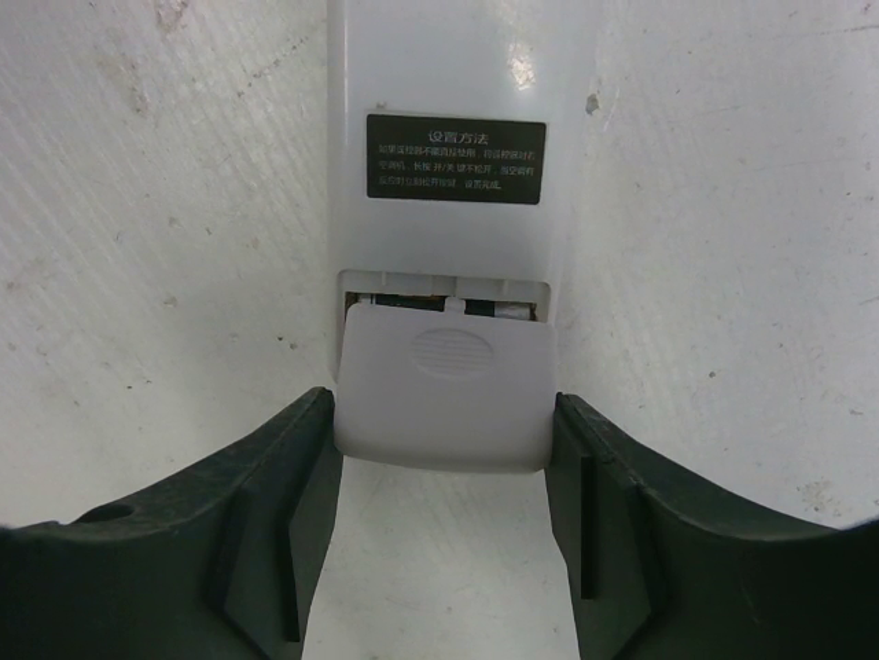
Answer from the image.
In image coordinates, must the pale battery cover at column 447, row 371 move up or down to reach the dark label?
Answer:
up
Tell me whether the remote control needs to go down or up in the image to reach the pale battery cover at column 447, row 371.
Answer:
down
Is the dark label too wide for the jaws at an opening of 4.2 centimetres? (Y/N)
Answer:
N
